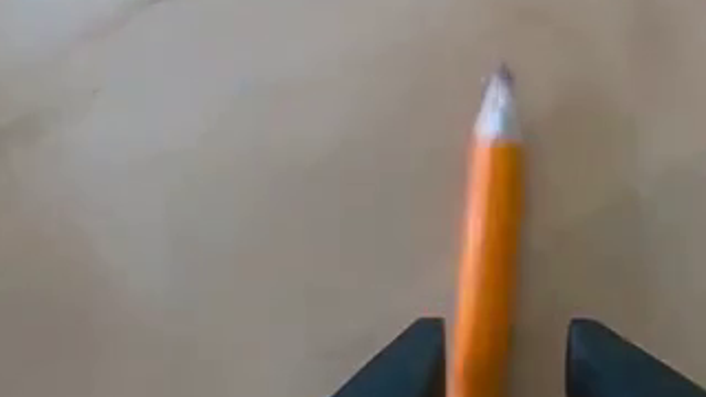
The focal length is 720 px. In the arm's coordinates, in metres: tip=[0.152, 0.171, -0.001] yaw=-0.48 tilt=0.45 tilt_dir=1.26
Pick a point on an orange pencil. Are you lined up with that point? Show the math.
Orange pencil: pixel (488, 250)
Spot straight below the gripper: (517, 354)
Offset right in the image: about -0.004 m
Offset up in the image: about 0.017 m
Image right, in the arm's axes = (cos(yaw), sin(yaw)) = (cos(-0.48), sin(-0.48)) = (0.887, -0.462)
Image up, in the arm's axes = (-sin(yaw), cos(yaw)) = (0.462, 0.887)
Move = offset right * image right + offset up * image up = -0.004 * (0.887, -0.462) + 0.017 * (0.462, 0.887) = (0.004, 0.017) m
Target = tip + move = (0.152, 0.171) + (0.004, 0.017) = (0.156, 0.188) m
Length of the move = sqrt(0.004^2 + 0.017^2) = 0.017 m
Lined up (within 0.02 m)? 0.017 < 0.02, so yes
